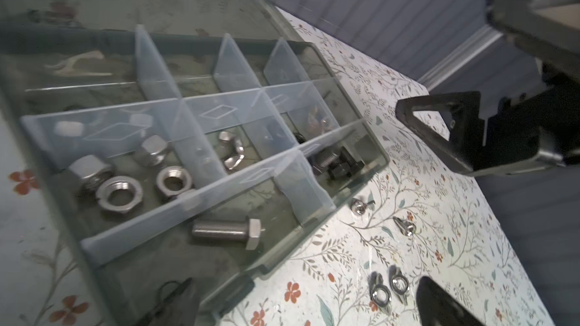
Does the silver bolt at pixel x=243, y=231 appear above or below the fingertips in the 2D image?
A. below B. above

B

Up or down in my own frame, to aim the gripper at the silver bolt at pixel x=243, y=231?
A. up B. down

B

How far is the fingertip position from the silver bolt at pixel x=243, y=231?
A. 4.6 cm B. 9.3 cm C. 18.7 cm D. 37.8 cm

B

